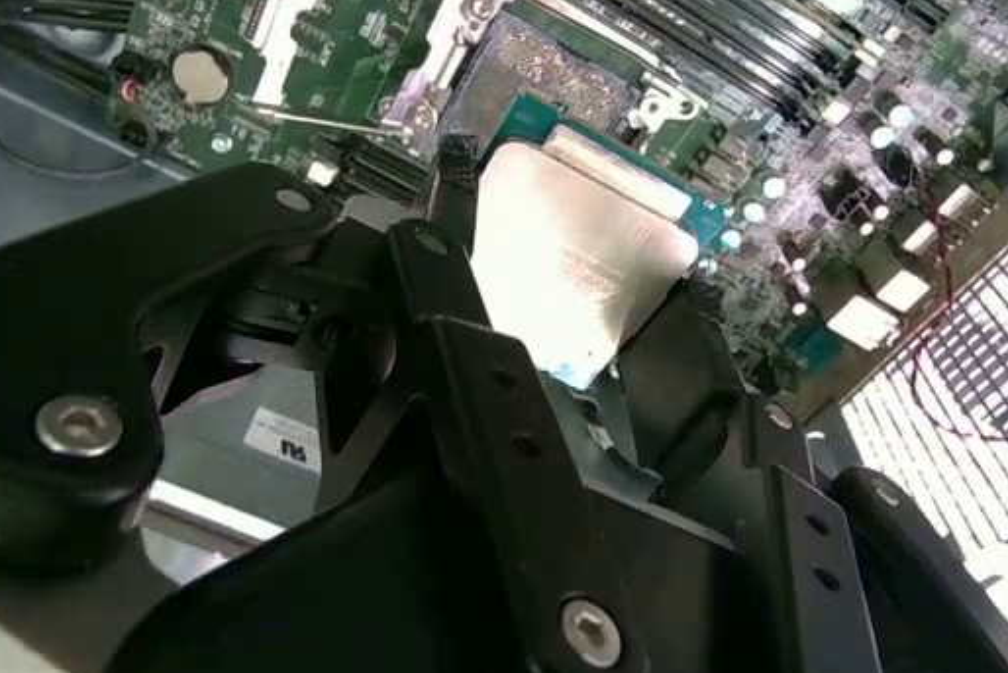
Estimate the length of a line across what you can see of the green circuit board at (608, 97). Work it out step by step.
Real size: about 31.4 cm
Endpoints: (116, 97), (999, 97)
Size in the image = 999 - 116 = 883 px
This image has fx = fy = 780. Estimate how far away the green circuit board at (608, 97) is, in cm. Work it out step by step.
Depth = focal length * real size / size in the image = 780 * 31.4 / 883 = 27.7 cm
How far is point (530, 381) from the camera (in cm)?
8.7
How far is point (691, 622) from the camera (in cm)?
7.7
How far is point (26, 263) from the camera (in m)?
0.073
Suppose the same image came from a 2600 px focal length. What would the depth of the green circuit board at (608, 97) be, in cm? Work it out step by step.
Depth = focal length * real size / size in the image = 2600 * 31.4 / 883 = 92.5 cm
